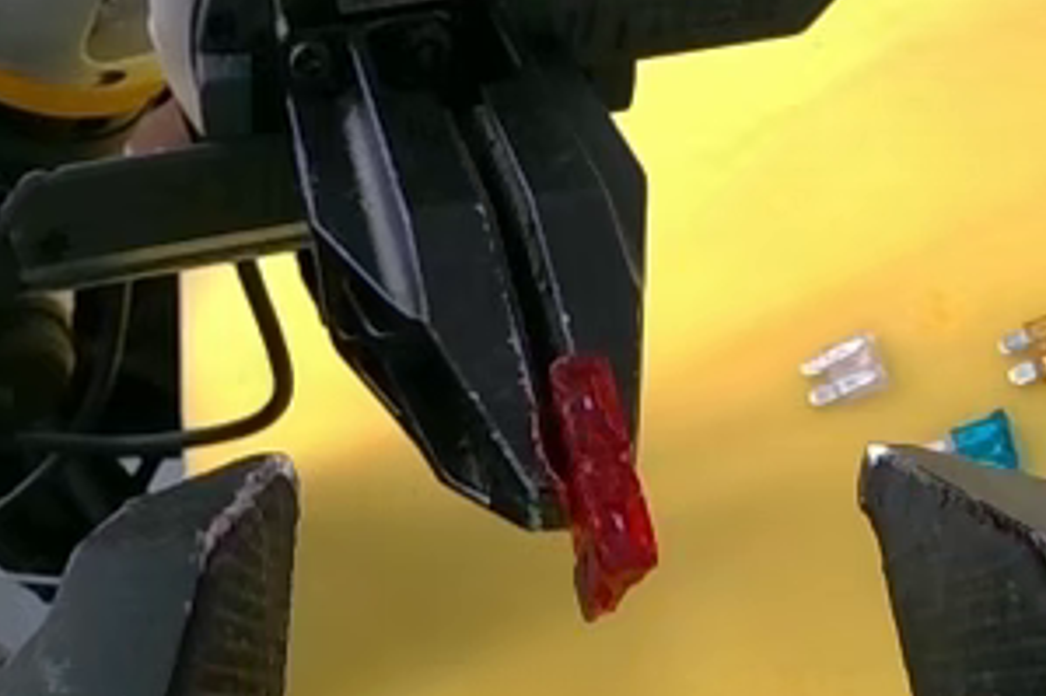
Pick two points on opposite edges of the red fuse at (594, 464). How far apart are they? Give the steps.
True span ≈ 2.2 cm
Edge pixels: (569, 354), (625, 596)
Span in pixels = √((625 − 569)² + (596 − 354)²) = 248 px
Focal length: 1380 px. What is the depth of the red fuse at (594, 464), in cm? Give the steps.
Depth = focal length × true span ÷ span in pixels = 1380 × 2.2 ÷ 248 = 12.2 cm
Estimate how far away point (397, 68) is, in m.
0.161
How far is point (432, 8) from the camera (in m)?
0.165
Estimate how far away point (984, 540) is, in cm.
8.2
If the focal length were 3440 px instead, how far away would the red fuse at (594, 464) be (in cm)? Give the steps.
Depth = focal length × true span ÷ span in pixels = 3440 × 2.2 ÷ 248 = 30.5 cm
